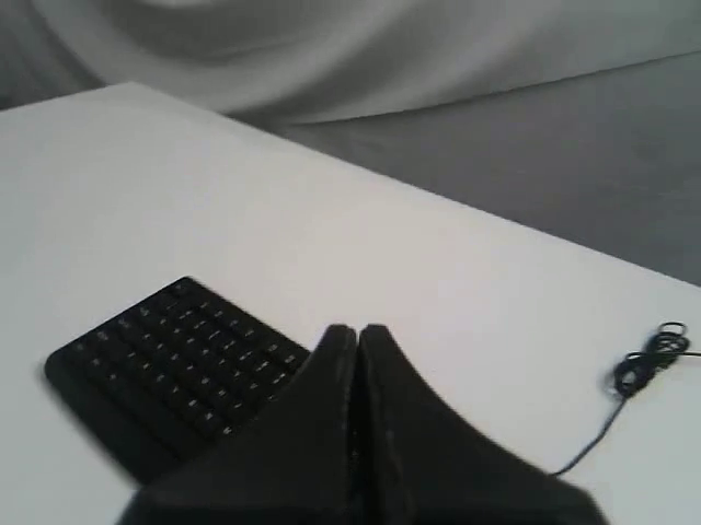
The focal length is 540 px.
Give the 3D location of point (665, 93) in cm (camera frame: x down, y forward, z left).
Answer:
(-23.7, 87.7, -50.8)

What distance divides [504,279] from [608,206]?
0.54m

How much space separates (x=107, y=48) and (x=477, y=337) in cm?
105.7

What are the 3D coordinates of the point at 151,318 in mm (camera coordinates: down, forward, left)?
(67, 462, 169)

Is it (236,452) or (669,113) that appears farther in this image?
(669,113)

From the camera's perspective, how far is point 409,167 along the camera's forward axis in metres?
1.24

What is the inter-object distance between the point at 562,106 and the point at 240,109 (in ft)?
2.07

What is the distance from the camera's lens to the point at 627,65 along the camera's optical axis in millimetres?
892

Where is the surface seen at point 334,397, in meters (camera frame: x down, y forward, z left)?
(0.024, 0.083, 0.002)

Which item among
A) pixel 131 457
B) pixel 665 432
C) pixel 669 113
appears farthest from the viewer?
pixel 669 113

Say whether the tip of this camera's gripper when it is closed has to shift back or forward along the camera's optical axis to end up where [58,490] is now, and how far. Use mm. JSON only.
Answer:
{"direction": "forward", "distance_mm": 230}

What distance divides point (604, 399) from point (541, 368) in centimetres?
5.3

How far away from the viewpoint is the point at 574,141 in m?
1.00

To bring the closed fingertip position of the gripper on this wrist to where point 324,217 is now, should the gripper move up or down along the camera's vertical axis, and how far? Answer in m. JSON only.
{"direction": "up", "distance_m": 0.062}

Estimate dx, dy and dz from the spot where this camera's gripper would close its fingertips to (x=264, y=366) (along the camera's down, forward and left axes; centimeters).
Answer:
(6.5, 30.0, 6.8)

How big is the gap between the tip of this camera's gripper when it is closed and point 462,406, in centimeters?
33.9

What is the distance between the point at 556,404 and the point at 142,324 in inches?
13.65

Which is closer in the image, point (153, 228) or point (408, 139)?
point (153, 228)

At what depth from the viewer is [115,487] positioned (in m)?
0.35

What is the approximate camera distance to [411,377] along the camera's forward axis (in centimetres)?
9.0

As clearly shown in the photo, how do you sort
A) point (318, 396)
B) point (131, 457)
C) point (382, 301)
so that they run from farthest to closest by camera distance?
point (382, 301) → point (131, 457) → point (318, 396)

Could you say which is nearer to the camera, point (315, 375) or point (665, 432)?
point (315, 375)

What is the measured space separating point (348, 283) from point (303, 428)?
48.1 cm

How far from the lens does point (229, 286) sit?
535mm

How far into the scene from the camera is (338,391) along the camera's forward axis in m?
0.09

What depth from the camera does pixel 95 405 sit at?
393mm

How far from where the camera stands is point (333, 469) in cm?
6.1
